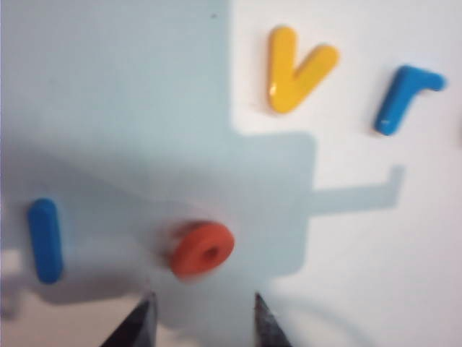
Prompt: If this photo were flipped top-to-bottom, on which side would the blue bar appear, left or right?
Response: left

Prompt: Suppose a detector swapped the horizontal pixel positions of the blue bar and the light blue letter, with x growing rightward. Would the x-value it gives the blue bar be too small or too large?
Response: too large

Prompt: If the camera panned right, would the light blue letter's distance from the centre of the view grow?
Response: no

Prompt: Turn the image a quarter turn anticlockwise: which of the light blue letter or the blue bar is then nearer the left-hand edge?
Response: the light blue letter

